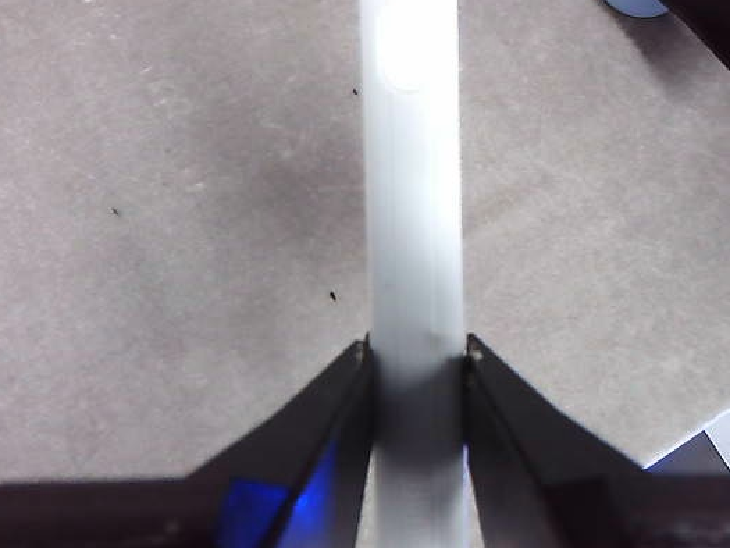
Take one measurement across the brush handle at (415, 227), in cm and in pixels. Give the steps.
Real size ≈ 1.8 cm
Edge pixels: (366, 229), (461, 226)
Size in the image = √((461 - 366)² + (229 - 226)²) = 95 px
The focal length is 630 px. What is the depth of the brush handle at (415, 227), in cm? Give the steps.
Distance from the camera = focal length × real size / size in the image = 630 × 1.8 / 95 = 11.9 cm
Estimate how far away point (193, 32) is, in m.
0.379
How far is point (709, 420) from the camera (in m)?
0.331
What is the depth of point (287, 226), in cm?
34.7
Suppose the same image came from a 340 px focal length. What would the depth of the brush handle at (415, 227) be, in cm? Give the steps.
Distance from the camera = focal length × real size / size in the image = 340 × 1.8 / 95 = 6.4 cm
